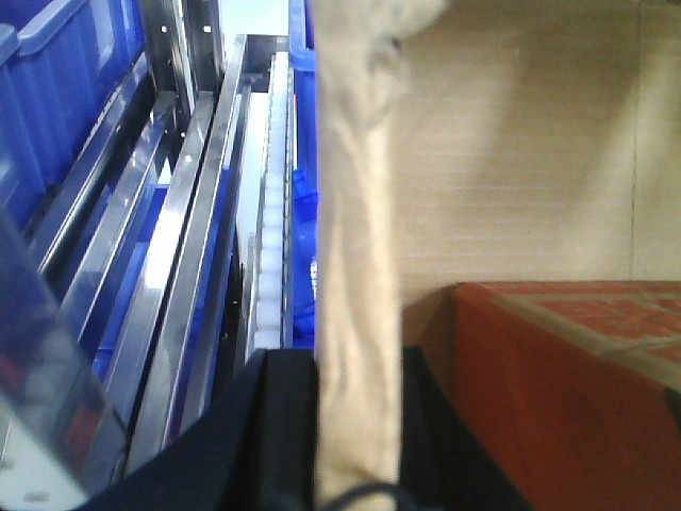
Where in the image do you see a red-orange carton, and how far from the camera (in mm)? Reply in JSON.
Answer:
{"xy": [575, 384], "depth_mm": 183}

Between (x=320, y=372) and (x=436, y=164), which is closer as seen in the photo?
(x=320, y=372)

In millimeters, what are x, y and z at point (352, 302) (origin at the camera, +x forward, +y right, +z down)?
(78, 4, 11)

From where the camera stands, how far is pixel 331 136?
78 mm

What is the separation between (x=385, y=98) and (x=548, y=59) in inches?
8.54

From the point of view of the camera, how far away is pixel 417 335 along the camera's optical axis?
0.271m

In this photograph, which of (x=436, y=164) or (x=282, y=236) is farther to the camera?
(x=282, y=236)

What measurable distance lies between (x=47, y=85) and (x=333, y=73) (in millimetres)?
561

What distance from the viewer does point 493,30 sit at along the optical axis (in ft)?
0.827

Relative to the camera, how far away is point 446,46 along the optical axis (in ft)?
0.833

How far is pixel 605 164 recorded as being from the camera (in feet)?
0.878

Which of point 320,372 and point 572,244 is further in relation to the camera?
point 572,244

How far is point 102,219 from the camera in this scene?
58.0 cm

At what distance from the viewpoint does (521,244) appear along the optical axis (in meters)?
0.266

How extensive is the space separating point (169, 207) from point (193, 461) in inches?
21.21

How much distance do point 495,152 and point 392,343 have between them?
20.4cm

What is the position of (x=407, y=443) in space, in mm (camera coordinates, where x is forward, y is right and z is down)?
(83, 13, 34)

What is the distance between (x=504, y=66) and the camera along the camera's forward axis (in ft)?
0.839
